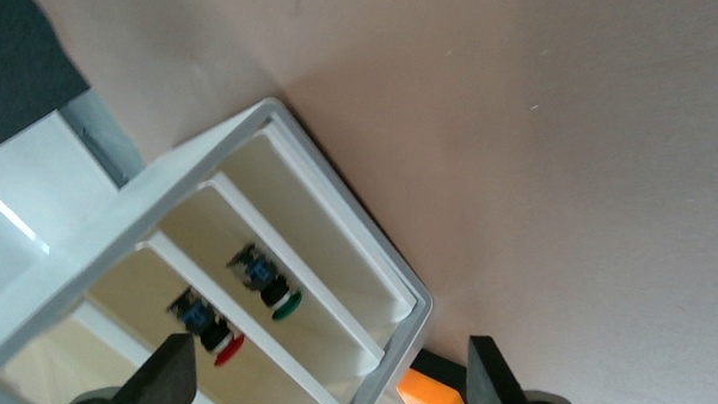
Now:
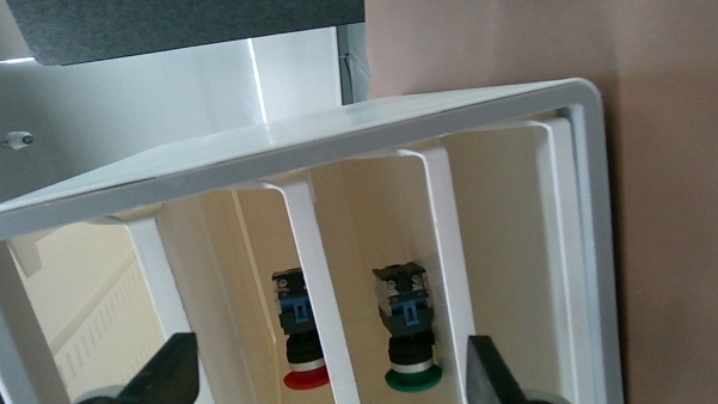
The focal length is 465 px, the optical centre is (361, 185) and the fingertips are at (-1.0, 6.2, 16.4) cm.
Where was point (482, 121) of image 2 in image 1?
[232, 146]
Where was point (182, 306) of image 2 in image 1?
[135, 341]
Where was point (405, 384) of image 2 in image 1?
[282, 314]
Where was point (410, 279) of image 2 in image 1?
[249, 253]
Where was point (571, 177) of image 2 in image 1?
[294, 152]
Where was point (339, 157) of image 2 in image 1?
[167, 208]
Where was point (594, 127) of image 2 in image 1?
[288, 119]
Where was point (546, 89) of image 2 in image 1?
[255, 111]
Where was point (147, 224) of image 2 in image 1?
[84, 306]
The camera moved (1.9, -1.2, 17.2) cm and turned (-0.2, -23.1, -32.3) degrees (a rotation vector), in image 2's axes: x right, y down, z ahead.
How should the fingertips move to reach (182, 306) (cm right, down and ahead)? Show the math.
In image 1: (135, 341)
Lens distortion: small
Corrected for the turn = (135, 341) rotated by (0.2, 23.1, 32.3) degrees = (289, 241)
Parallax in x = 289 − 182 = 107 px
Pixels from centre = 289 − 361 = -72 px
Depth = (focal length × move right − pixels from centre × move ahead) / parallax = (465 × 1.9 − (-72) × 17.2) / 107 = (883.5 − (-1238.4)) / 107 = 2121.9 / 107 = 19.8 cm
Right of the camera = (x − centre x) × depth / focal length = (182 − 361) × 19.8 / 465 = -7.6 cm
Down from the camera = (y − centre y) × depth / focal length = (306 − 185) × 19.8 / 465 = 5.2 cm
Offset = (right, down, depth) − fingertips = (-7.6, 5.2, 19.8) − (-1.0, 6.2, 16.4) = (-6.6, -1.0, 3.4) cm
Would the fingertips close on that exact spot? no
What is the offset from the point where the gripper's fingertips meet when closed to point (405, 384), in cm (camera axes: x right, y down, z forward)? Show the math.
In image 1: (282, 314)
Lens distortion: small
Corrected for the turn = (282, 314) rotated by (0.2, 23.1, 32.3) degrees = (406, 301)
Parallax in y = 301 − 384 = -83 px
Pixels from centre = 301 − 185 = 116 px
Depth = (focal length × move down − pixels from centre × move ahead) / parallax = (465 × (-1.2) − 116 × 17.2) / (-83) = (-558 − 1995.2) / (-83) = -2553.2 / (-83) = 30.8 cm
Right of the camera = (x − centre x) × depth / focal length = (405 − 361) × 30.8 / 465 = 2.9 cm
Down from the camera = (y − centre y) × depth / focal length = (384 − 185) × 30.8 / 465 = 13.2 cm
Offset = (right, down, depth) − fingertips = (2.9, 13.2, 30.8) − (-1.0, 6.2, 16.4) = (3.9, 7.0, 14.4) cm
Would the fingertips close on that exact spot? no
